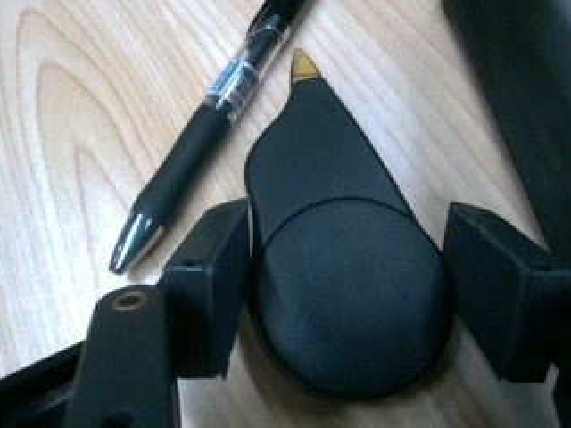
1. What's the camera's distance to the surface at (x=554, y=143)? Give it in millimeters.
117 mm
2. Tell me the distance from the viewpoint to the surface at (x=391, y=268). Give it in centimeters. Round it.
8 cm
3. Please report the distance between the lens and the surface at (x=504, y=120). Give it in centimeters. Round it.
12 cm
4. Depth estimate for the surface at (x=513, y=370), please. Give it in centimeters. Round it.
7 cm
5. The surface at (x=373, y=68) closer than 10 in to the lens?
yes
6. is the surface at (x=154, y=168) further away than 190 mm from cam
no
